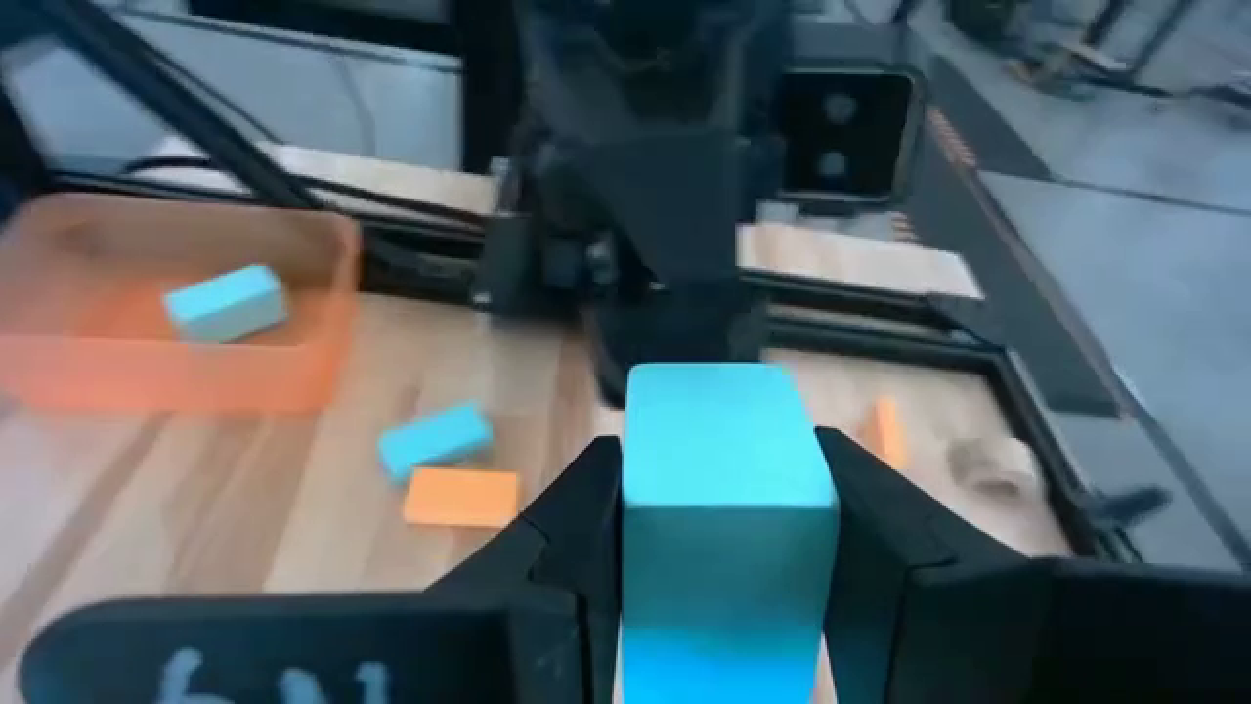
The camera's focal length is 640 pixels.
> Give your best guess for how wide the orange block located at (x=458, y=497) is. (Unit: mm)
31
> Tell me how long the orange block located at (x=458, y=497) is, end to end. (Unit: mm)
61
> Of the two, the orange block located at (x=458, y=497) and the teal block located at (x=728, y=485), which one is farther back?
orange block
